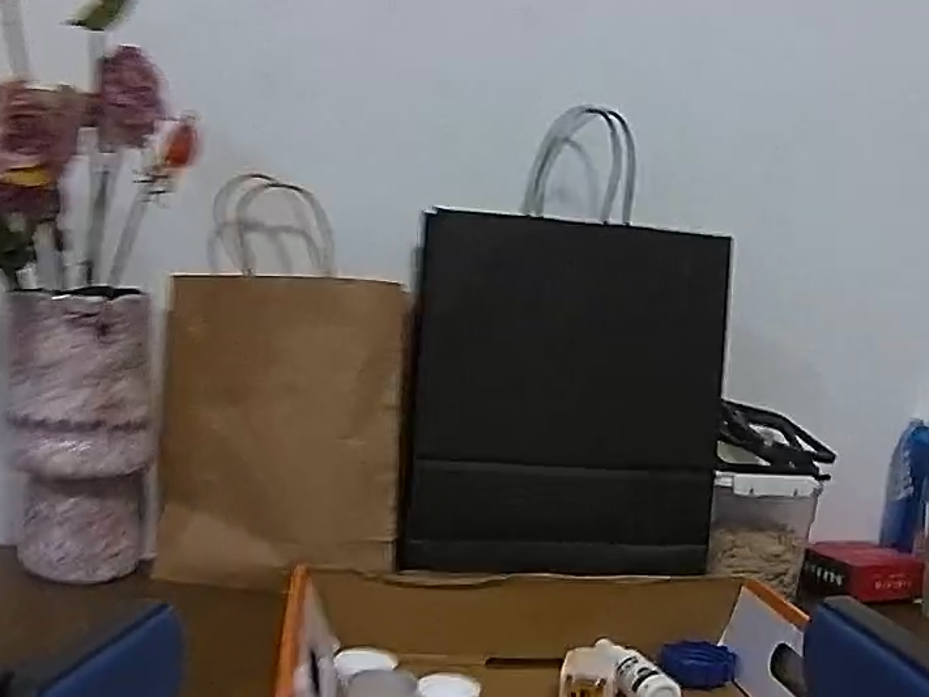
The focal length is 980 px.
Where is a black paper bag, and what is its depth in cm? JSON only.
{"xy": [565, 396], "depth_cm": 78.2}
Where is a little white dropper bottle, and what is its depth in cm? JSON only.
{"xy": [634, 676], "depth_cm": 61.2}
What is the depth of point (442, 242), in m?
0.764
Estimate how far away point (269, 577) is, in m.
0.782
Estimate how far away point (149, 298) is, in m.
0.771
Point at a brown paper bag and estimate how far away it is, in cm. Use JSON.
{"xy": [280, 428], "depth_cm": 79.6}
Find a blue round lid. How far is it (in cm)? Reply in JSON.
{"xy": [698, 663], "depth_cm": 64.9}
